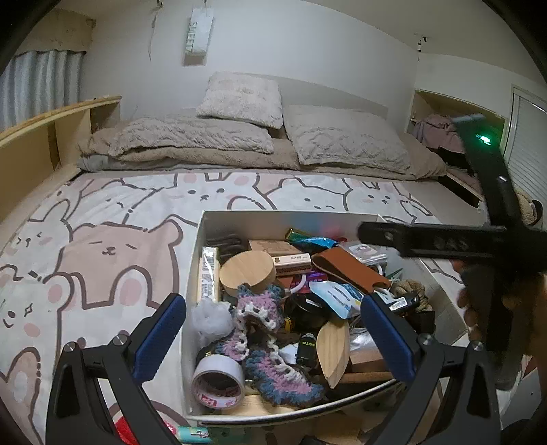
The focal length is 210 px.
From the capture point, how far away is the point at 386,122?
3.263 feet

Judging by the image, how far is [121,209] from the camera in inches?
17.84

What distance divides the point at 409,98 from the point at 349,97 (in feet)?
1.834

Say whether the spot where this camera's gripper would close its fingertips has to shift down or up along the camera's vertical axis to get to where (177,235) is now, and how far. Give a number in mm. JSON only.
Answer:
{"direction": "up", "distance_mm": 33}

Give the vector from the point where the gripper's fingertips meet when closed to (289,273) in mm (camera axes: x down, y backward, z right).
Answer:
(16, -137, 24)

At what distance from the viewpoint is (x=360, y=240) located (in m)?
0.165

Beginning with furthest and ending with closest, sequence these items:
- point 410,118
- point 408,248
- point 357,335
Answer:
point 410,118 → point 357,335 → point 408,248

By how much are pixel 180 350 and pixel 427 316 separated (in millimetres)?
263

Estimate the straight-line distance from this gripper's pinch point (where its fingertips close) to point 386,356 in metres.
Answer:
0.081

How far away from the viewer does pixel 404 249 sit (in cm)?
10.0

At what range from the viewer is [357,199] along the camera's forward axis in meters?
0.661

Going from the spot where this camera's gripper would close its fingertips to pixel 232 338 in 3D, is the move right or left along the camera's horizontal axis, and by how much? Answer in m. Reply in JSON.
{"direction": "left", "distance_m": 0.035}

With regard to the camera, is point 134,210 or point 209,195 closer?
point 134,210

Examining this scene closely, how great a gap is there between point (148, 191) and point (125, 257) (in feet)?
0.907

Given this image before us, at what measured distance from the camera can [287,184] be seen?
667 mm

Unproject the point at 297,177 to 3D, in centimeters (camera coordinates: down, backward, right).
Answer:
(-19.5, -69.8, 8.9)

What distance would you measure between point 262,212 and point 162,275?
0.204 meters

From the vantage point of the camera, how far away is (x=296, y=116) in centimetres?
91.0

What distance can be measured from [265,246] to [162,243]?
0.749 ft

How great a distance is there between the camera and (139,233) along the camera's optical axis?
404 millimetres

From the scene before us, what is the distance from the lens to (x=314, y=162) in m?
0.814

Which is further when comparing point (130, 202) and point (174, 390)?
point (130, 202)

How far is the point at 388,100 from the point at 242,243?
4.926ft

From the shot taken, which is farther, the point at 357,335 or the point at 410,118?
the point at 410,118

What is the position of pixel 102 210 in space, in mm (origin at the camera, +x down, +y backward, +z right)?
(-66, -431, -458)

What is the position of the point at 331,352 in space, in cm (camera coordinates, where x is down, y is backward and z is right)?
(10.6, -16.2, 5.4)

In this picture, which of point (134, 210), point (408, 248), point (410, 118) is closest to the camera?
point (408, 248)
